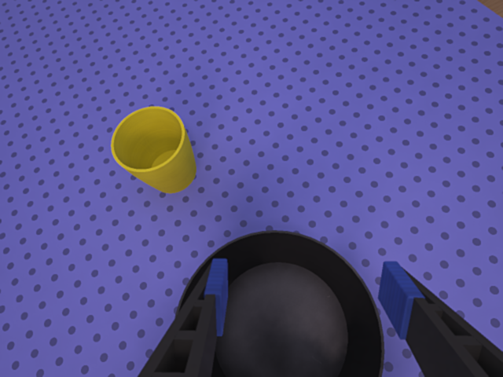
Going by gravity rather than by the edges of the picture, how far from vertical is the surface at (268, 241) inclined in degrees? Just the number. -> 2
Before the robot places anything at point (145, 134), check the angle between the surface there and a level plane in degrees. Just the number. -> 84
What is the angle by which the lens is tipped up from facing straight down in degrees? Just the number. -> 23
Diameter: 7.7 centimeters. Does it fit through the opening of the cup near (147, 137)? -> No.
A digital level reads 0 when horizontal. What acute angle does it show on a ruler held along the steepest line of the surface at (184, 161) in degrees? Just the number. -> 85
